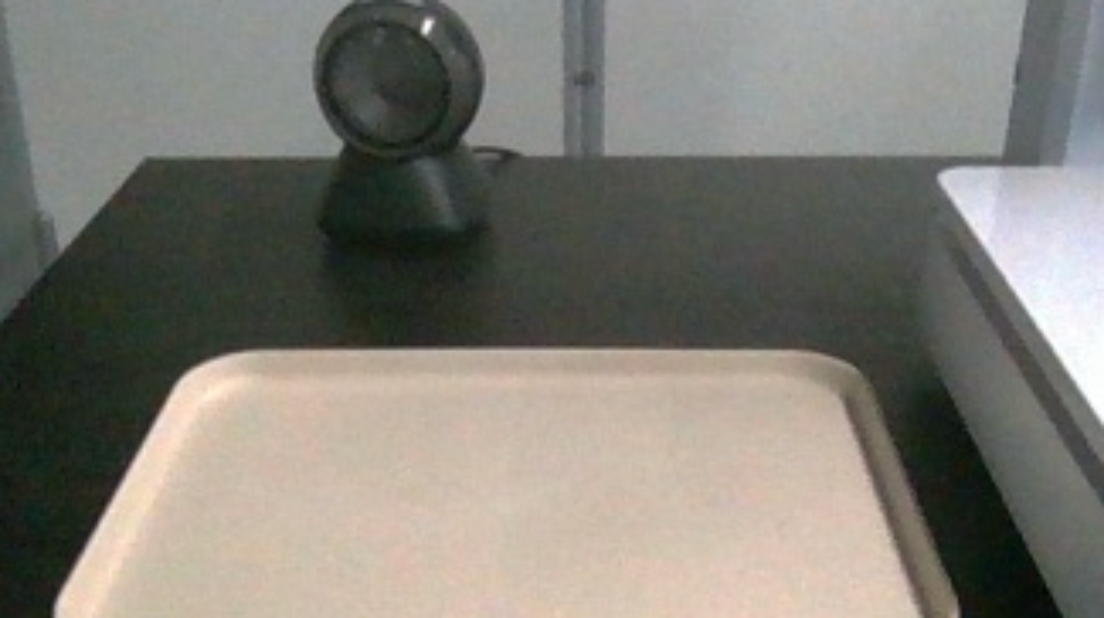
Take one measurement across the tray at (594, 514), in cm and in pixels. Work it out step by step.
True span ≈ 29.7 cm
Opposite edges: (107, 514), (918, 514)
Apparent span = 918 − 107 = 811 px
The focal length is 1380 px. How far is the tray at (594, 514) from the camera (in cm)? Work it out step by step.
Distance = focal length × true span / apparent span = 1380 × 29.7 / 811 = 50.5 cm
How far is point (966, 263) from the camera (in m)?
0.547
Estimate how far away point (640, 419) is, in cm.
57.9
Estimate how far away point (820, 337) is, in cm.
65.6
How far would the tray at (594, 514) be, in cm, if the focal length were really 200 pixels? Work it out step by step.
Distance = focal length × true span / apparent span = 200 × 29.7 / 811 = 7.3 cm
